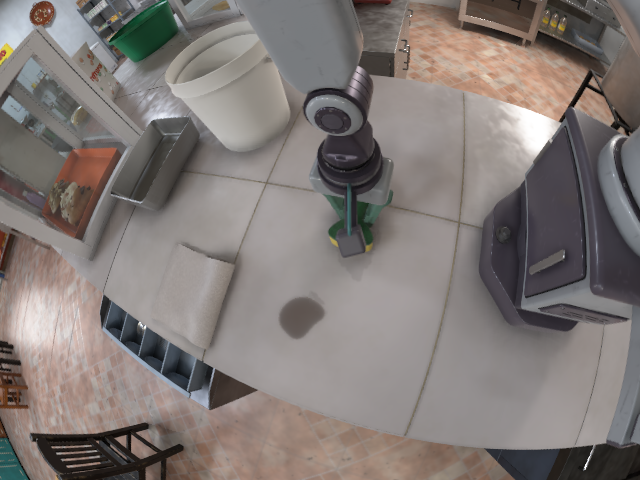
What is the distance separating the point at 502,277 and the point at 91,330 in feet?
9.151

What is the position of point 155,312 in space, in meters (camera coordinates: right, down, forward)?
(-0.302, 0.133, 0.414)

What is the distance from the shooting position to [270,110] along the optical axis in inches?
17.03

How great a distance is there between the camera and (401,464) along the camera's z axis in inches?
40.71

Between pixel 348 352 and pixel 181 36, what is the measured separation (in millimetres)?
1410

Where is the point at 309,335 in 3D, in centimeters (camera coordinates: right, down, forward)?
(-1.5, 13.5, 36.2)

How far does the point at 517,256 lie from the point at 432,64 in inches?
94.38

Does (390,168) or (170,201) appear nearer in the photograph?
(390,168)

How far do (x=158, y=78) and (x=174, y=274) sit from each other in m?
0.812

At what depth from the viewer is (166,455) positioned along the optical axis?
1.072 metres

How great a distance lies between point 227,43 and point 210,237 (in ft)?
1.270

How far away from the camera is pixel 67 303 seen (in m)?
1.858

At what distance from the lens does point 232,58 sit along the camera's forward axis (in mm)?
442

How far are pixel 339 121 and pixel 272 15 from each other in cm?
8.8

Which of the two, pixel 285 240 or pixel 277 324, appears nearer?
pixel 277 324

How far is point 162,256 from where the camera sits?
0.458 meters

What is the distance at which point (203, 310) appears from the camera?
15.11 inches

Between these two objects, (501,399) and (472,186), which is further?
(472,186)

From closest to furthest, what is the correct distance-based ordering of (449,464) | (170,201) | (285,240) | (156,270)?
(285,240)
(156,270)
(170,201)
(449,464)

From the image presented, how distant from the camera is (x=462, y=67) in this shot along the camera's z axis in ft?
6.048

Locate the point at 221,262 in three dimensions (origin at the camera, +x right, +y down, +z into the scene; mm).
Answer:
(-155, 35, 400)

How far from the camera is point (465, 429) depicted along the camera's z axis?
0.270 m

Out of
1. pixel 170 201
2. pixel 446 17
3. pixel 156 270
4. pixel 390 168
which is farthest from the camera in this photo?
pixel 446 17
